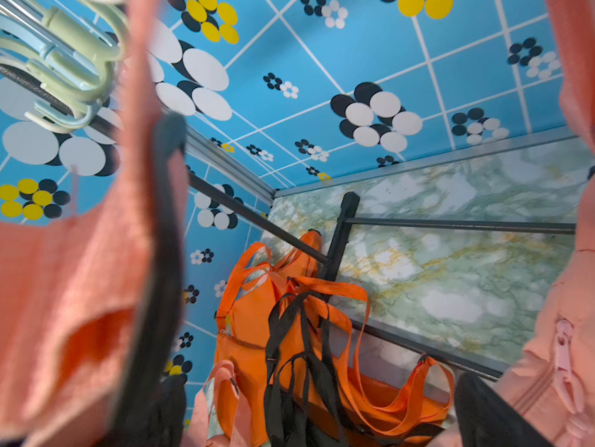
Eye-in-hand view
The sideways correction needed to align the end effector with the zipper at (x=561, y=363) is 0.20 metres to the right.
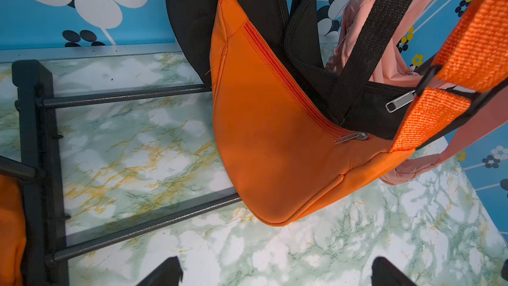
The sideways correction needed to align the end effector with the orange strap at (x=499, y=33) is 0.09 metres to the right.
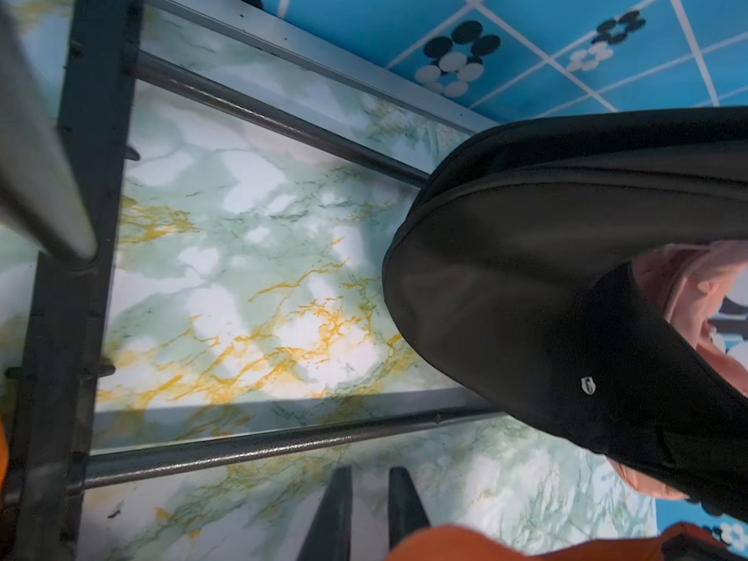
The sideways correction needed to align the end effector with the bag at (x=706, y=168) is 0.12 metres to the right.
